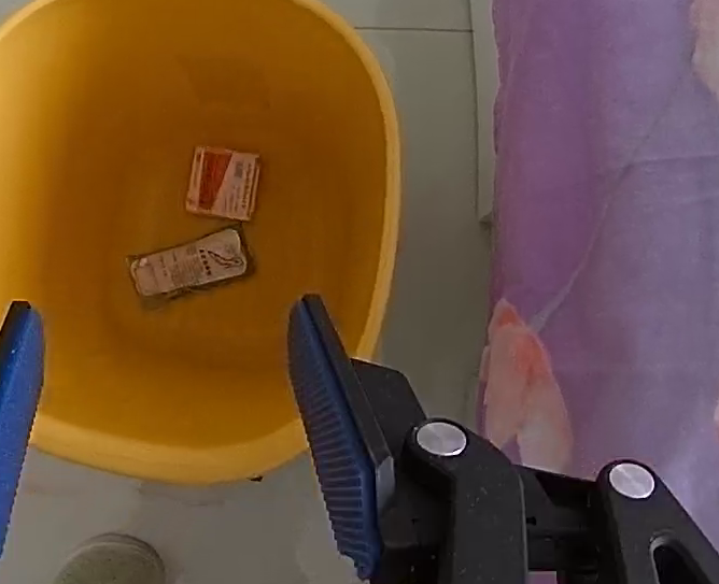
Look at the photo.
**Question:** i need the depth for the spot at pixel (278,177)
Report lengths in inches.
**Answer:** Somewhere near 19.1 inches.

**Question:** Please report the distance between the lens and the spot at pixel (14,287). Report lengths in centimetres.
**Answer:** Its depth is about 33.7 centimetres.

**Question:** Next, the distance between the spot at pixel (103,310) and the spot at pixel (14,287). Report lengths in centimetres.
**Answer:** It's about 11.7 centimetres.

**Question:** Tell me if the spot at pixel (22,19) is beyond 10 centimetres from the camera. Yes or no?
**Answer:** yes

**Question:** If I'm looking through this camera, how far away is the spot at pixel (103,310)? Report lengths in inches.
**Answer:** 17.8 inches.

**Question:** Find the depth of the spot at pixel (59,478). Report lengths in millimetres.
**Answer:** Maybe 632 millimetres.

